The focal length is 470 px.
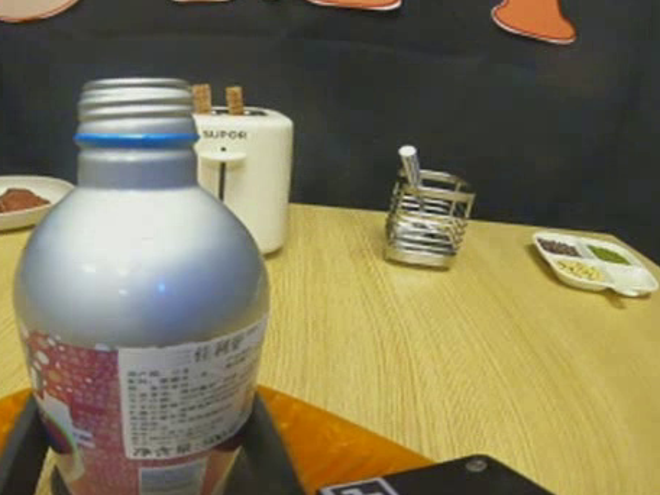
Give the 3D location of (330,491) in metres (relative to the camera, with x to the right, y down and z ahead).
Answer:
(0.006, 0.059, 0.088)

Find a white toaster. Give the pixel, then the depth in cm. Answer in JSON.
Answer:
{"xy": [249, 171], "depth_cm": 48.0}

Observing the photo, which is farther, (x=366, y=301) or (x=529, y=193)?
(x=529, y=193)

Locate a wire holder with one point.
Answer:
(427, 217)

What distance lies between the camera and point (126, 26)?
66.8 centimetres

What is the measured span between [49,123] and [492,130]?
2.652ft

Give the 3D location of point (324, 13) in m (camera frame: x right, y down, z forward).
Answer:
(0.028, -0.421, 0.670)

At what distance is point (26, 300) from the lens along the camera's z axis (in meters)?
0.090

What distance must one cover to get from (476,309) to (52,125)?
79.1 centimetres

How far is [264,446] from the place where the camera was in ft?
0.388

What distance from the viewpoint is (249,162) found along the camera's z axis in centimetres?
47.5

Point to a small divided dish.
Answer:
(594,261)

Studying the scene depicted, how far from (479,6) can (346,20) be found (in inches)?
9.73

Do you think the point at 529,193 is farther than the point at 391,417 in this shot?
Yes

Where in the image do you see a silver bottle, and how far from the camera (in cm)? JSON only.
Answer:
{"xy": [141, 301], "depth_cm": 9.0}

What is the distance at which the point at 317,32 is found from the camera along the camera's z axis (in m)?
0.683

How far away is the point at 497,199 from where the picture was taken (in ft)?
2.562

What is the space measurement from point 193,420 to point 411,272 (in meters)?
0.411

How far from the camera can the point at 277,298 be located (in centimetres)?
40.8

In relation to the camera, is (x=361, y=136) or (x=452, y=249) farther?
(x=361, y=136)

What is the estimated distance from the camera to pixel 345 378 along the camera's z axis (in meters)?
0.304
